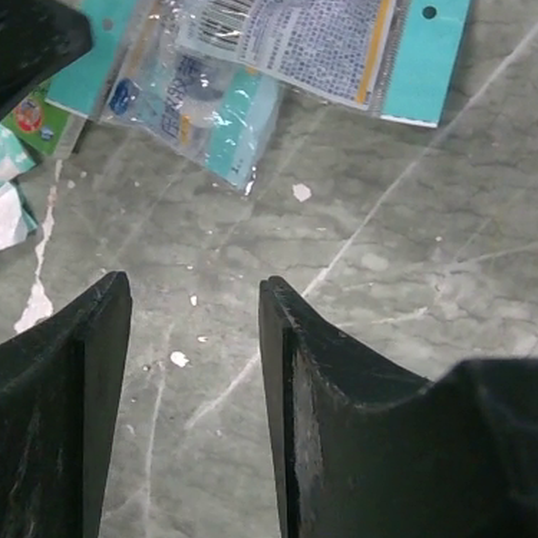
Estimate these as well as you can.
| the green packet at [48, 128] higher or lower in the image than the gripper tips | higher |
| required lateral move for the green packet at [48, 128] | left |
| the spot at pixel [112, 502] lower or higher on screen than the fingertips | lower |
